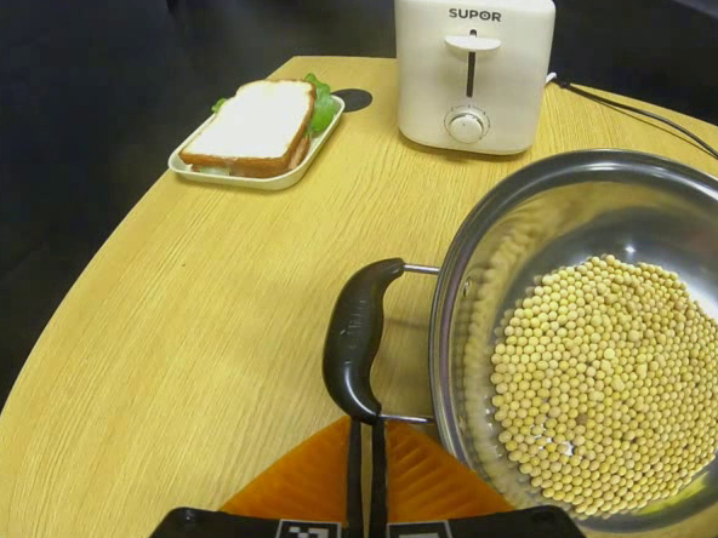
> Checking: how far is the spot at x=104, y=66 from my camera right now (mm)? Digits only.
391
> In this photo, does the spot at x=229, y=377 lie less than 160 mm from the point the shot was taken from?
no
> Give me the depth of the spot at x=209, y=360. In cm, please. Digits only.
21
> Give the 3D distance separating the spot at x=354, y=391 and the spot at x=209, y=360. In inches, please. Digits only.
4
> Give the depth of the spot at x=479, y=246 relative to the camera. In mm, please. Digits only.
174
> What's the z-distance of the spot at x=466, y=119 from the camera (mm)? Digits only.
258
